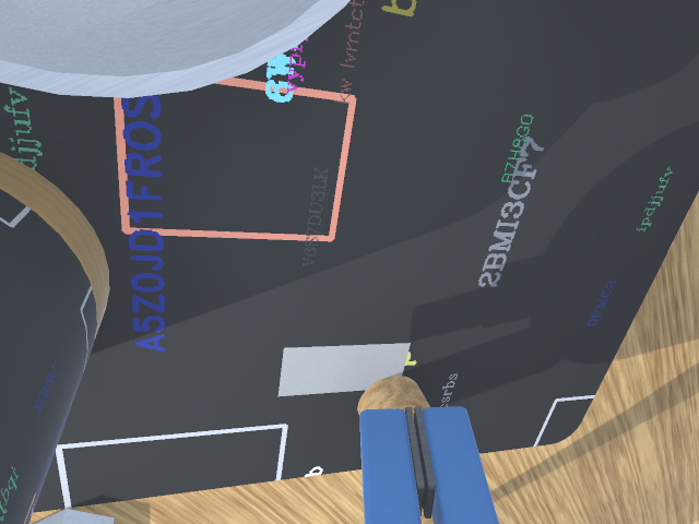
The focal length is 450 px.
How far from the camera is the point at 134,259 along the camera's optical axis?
10.7 centimetres

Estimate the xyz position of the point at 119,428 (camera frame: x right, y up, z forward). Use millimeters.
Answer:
(-66, -48, 128)

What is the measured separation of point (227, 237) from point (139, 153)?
27 mm

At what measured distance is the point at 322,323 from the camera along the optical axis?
0.430 ft

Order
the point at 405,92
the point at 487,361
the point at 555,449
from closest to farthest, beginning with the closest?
the point at 405,92, the point at 487,361, the point at 555,449

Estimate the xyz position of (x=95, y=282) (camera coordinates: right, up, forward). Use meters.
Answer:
(-0.054, -0.004, 0.096)

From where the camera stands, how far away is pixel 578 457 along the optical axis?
20.6 cm

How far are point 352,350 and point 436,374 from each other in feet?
0.114

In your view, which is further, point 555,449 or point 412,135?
point 555,449

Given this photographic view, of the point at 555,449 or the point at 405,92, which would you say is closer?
the point at 405,92

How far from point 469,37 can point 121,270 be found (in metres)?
0.100

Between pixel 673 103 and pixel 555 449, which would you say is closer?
pixel 673 103

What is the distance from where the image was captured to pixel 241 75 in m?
0.096

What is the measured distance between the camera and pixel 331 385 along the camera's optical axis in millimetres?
143

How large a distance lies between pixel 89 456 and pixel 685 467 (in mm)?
285

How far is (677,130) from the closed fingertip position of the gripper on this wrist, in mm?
118

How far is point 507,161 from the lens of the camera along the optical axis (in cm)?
12.3

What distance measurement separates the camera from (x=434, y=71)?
10.6 cm

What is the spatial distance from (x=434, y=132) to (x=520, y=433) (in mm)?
135

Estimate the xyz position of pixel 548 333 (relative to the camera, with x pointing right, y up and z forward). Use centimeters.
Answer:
(7.2, -2.6, 16.0)

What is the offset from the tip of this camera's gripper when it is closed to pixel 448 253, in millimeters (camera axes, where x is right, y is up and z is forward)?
(14, 43, 20)

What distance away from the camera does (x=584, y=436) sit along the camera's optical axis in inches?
7.83

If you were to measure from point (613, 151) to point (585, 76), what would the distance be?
0.026 metres

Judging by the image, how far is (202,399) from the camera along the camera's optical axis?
0.432 feet

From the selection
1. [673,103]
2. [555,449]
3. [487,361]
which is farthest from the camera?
[555,449]

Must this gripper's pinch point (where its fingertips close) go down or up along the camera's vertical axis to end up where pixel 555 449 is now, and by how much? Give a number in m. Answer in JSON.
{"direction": "down", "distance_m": 0.042}
